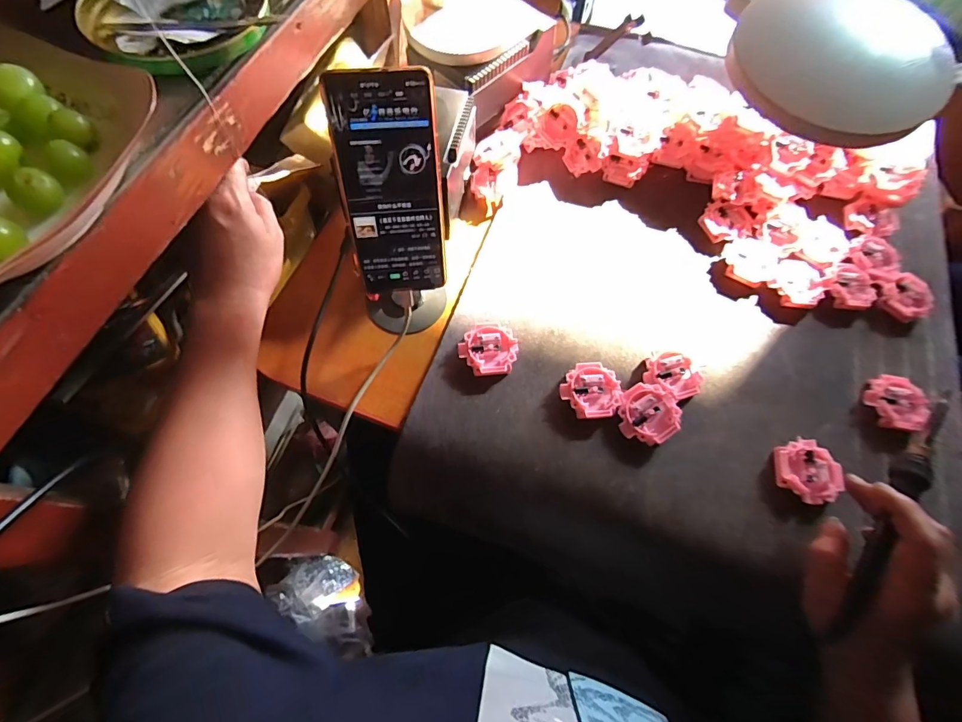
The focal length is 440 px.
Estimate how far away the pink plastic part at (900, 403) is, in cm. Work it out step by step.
Edges: (861, 402), (931, 402)
Real size across the line of sight ≈ 6.7 cm
Size in the image = 931 − 861 = 70 px
Distance = focal length × real size / size in the image = 440 × 6.7 / 70 = 42.1 cm
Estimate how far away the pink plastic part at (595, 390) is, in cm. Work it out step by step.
Edges: (559, 391), (622, 391)
Real size across the line of sight ≈ 5.9 cm
Size in the image = 622 − 559 = 63 px
Distance = focal length × real size / size in the image = 440 × 5.9 / 63 = 41.2 cm
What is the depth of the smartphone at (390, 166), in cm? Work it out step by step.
Edges: (374, 67), (395, 291)
Real size across the line of sight ≈ 17.6 cm
Size in the image = √((395 − 374)² + (291 − 67)²) = 225 px
Distance = focal length × real size / size in the image = 440 × 17.6 / 225 = 34.4 cm
